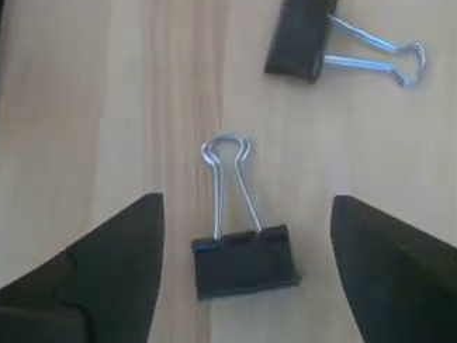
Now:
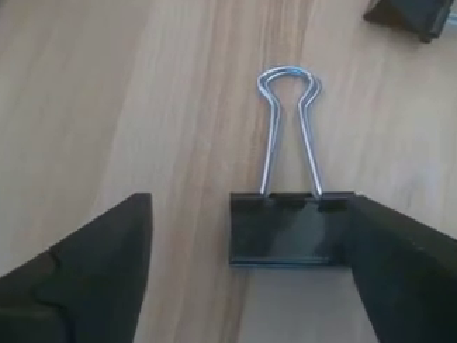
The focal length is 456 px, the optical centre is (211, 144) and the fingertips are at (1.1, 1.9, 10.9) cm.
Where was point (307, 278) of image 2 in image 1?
[257, 302]
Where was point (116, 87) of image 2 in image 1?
[89, 167]
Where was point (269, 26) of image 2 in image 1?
[196, 97]
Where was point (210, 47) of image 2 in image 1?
[155, 124]
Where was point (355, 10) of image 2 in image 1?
[257, 68]
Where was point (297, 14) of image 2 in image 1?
[215, 82]
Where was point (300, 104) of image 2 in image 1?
[236, 162]
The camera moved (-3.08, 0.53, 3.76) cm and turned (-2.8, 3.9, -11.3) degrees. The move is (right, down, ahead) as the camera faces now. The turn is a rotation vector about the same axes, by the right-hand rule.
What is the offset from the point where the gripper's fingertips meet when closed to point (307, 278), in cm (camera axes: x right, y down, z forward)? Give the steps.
In image 1: (257, 302)
Lens distortion: small
Corrected for the turn = (257, 302) rotated by (2.8, -3.9, 11.3) degrees = (196, 280)
Parallax in x = 196 - 307 = -111 px
Pixels from centre = 196 - 211 = -15 px
Depth = (focal length · move right - pixels from centre · move ahead) / parallax = (456 · (-3.08) - (-15) · 3.76) / (-111) = (-1404.48 - (-56.4)) / (-111) = -1348.08 / (-111) = 12.1 cm
Right of the camera = (x - centre x) · depth / focal length = (307 - 211) · 12.1 / 456 = 2.5 cm
Down from the camera = (y - centre y) · depth / focal length = (278 - 144) · 12.1 / 456 = 3.6 cm
Offset = (right, down, depth) - fingertips = (2.5, 3.6, 12.1) - (1.1, 1.9, 10.9) = (1.4, 1.7, 1.2) cm
Is that point where the fingertips would close? no
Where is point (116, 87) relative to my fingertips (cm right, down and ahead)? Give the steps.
In image 1: (89, 167)
Lens distortion: small
Corrected for the turn = (89, 167) rotated by (2.8, -3.9, 11.3) degrees = (55, 117)
Parallax in x = 55 - 116 = -61 px
Pixels from centre = 55 - 211 = -156 px
Depth = (focal length · move right - pixels from centre · move ahead) / parallax = (456 · (-3.08) - (-156) · 3.76) / (-61) = (-1404.48 - (-586.56)) / (-61) = -817.92 / (-61) = 13.4 cm
Right of the camera = (x - centre x) · depth / focal length = (116 - 211) · 13.4 / 456 = -2.8 cm
Down from the camera = (y - centre y) · depth / focal length = (87 - 144) · 13.4 / 456 = -1.7 cm
Offset = (right, down, depth) - fingertips = (-2.8, -1.7, 13.4) - (1.1, 1.9, 10.9) = (-3.9, -3.6, 2.5) cm
Is that point where the fingertips would close? no
